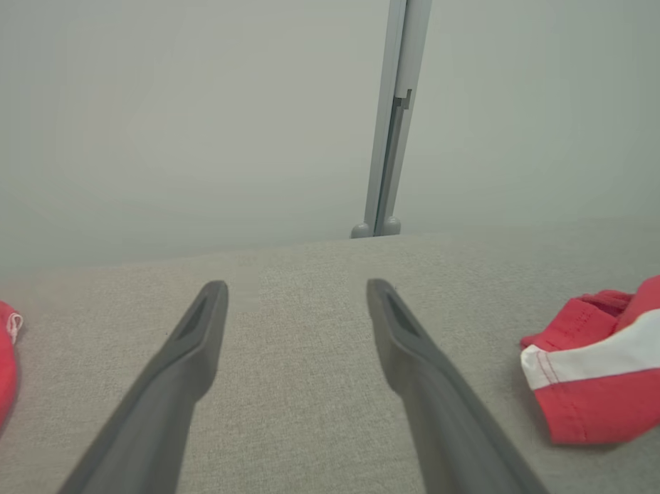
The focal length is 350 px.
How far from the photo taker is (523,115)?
0.75 meters

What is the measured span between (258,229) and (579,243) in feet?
1.73

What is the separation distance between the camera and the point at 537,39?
0.68 meters

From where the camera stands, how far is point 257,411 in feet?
0.72

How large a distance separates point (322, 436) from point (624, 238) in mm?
510

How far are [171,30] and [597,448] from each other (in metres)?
0.67

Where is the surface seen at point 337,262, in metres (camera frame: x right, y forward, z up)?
(0.009, 0.395, -0.018)

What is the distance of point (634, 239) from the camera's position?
0.49m

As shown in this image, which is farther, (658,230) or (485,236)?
(658,230)

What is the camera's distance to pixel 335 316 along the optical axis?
0.30 meters

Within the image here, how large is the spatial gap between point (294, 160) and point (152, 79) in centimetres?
26.4

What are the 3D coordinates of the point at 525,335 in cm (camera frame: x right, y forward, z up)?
(16.2, 29.6, -7.4)

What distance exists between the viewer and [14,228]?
56.5 cm

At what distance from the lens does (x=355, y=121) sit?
25.97 inches

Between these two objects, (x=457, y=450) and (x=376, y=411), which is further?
(x=376, y=411)

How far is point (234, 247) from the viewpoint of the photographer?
70.9 cm

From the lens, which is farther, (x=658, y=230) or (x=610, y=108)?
(x=610, y=108)

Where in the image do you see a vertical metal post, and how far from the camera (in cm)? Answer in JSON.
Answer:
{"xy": [392, 114], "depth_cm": 68.7}
